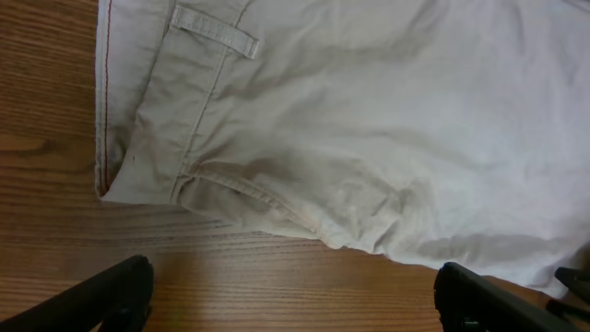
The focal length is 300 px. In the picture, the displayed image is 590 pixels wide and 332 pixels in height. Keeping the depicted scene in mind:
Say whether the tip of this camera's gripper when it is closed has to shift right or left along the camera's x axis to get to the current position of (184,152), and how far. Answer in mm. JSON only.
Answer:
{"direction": "left", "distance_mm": 77}

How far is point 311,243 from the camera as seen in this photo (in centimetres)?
28.1

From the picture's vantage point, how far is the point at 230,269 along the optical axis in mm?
274

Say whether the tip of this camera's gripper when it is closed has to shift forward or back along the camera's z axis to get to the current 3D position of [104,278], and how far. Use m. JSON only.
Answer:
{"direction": "back", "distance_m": 0.021}

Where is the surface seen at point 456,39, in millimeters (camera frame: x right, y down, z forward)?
(120, -96, 222)

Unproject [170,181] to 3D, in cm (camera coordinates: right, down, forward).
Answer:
(-8.8, 1.0, 20.7)

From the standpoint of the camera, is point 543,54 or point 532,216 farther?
point 532,216

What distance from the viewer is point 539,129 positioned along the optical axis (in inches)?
10.62

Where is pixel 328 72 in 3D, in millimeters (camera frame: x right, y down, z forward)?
(23, -67, 211)

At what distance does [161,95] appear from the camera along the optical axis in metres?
0.194

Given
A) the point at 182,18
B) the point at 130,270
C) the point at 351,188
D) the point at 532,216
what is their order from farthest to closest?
the point at 532,216 > the point at 351,188 > the point at 182,18 > the point at 130,270

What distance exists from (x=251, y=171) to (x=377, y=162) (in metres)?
0.101

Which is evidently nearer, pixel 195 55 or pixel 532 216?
pixel 195 55

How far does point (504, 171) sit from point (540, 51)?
0.106 m

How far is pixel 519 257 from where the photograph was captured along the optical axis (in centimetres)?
31.4

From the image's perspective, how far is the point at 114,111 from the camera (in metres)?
0.205

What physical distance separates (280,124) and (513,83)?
0.643 ft

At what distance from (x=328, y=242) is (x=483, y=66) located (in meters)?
0.186

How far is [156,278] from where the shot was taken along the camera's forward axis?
0.862 ft

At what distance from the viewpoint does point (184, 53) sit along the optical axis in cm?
19.1

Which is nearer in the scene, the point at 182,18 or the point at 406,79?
the point at 182,18

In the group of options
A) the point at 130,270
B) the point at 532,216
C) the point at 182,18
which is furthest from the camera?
the point at 532,216

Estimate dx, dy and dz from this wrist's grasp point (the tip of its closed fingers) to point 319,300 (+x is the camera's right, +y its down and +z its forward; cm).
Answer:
(2.5, 10.4, 21.4)

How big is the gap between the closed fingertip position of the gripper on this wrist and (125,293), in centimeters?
4.8

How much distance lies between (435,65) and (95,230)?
0.963ft

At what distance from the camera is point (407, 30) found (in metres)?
0.213

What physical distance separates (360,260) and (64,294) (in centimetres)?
27.0
